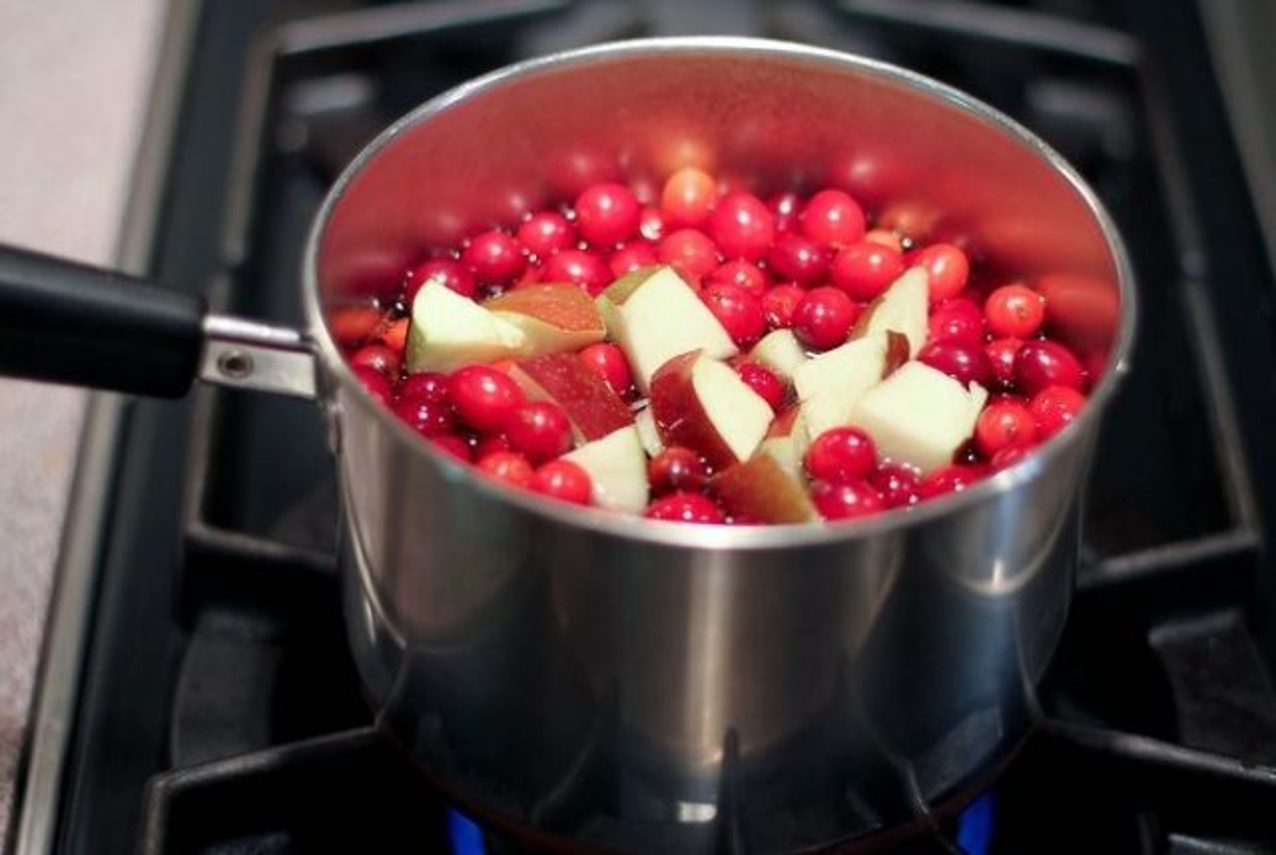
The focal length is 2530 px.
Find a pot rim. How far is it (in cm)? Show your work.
Location: (732, 533)
Edges: (302, 282), (1133, 335)
Span in pixels = sqrt((1133 - 302)^2 + (335 - 282)^2) = 833 px
True span ≈ 14.9 cm
Distance from the camera = focal length * true span / span in pixels = 2530 * 14.9 / 833 = 45.3 cm
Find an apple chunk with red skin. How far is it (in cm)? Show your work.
Location: (660, 321)
Edges: (599, 295), (734, 353)
Span in pixels = sqrt((734 - 599)^2 + (353 - 295)^2) = 147 px
True span ≈ 3.2 cm
Distance from the camera = focal length * true span / span in pixels = 2530 * 3.2 / 147 = 55.1 cm
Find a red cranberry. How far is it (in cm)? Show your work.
Location: (684, 509)
Edges: (646, 507), (720, 511)
Span in pixels = sqrt((720 - 646)^2 + (511 - 507)^2) = 74 px
True span ≈ 1.5 cm
Distance from the camera = focal length * true span / span in pixels = 2530 * 1.5 / 74 = 51.3 cm
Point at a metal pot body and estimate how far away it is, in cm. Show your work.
Location: (706, 612)
Edges: (676, 846), (742, 44)
Span in pixels = sqrt((742 - 676)^2 + (846 - 44)^2) = 805 px
True span ≈ 15.7 cm
Distance from the camera = focal length * true span / span in pixels = 2530 * 15.7 / 805 = 49.3 cm
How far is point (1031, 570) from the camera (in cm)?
48.9
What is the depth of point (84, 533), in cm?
59.8
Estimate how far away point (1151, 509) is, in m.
0.64
